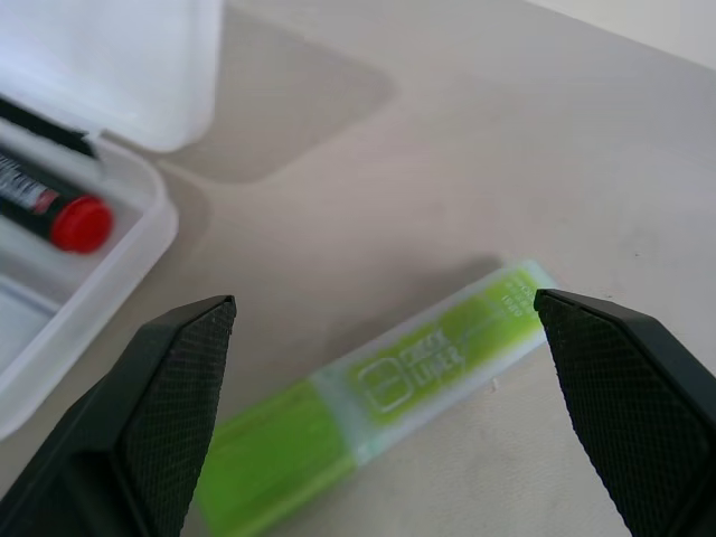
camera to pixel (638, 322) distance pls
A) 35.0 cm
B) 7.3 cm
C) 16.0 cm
B)

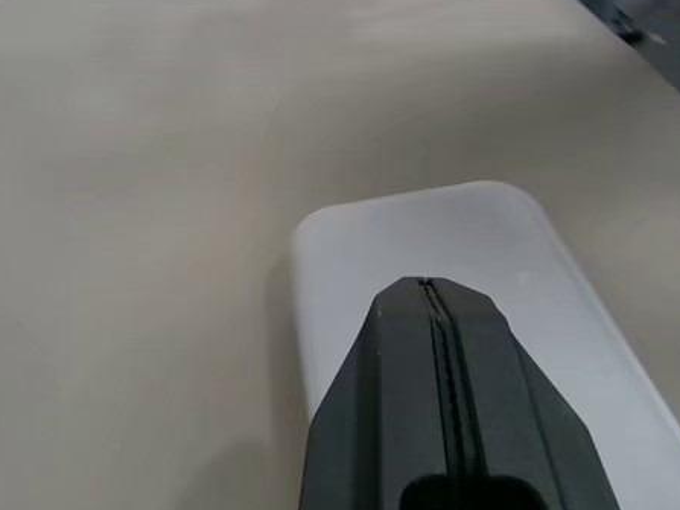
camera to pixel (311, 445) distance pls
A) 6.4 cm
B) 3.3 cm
A)

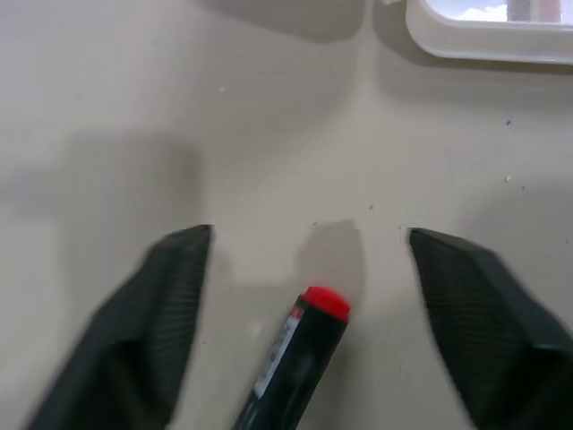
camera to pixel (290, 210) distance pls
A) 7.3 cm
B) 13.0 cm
B)

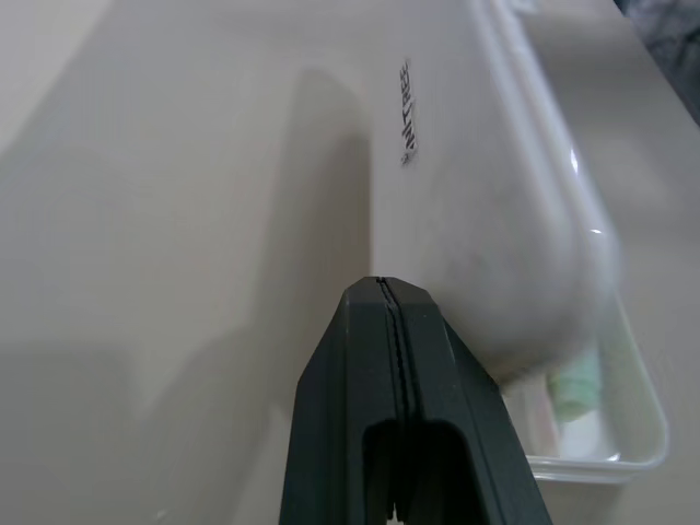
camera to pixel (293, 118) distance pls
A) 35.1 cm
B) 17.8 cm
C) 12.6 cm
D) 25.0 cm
D)

